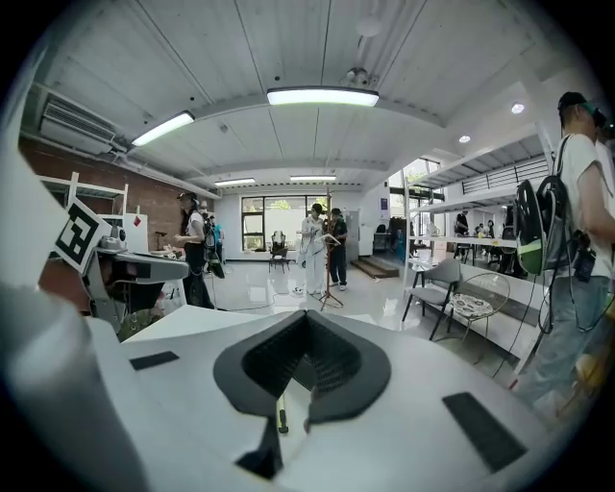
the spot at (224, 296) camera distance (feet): 8.0
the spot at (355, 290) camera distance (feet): 8.7
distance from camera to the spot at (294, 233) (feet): 16.2
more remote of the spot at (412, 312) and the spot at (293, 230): spot at (293, 230)
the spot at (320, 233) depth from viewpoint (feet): 7.6
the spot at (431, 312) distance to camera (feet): 5.1
